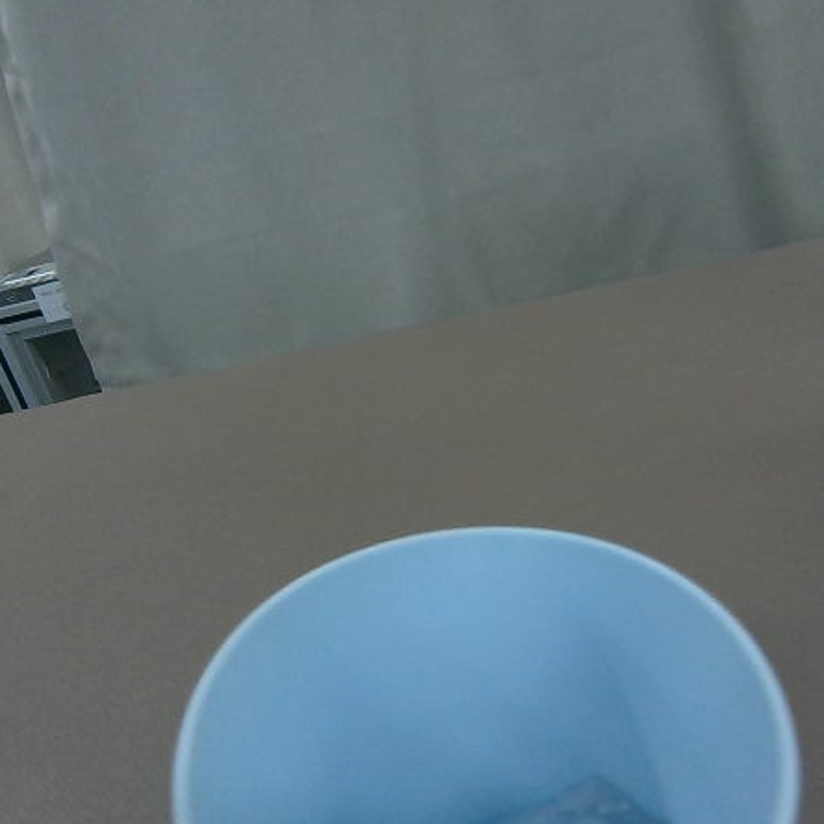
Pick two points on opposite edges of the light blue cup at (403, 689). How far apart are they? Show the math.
Real span: about 9.0 cm
Edges: (197, 689), (780, 689)
Span in pixels = 780 - 197 = 583 px
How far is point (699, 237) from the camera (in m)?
1.062
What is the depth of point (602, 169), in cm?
103.8
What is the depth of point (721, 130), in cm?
101.0
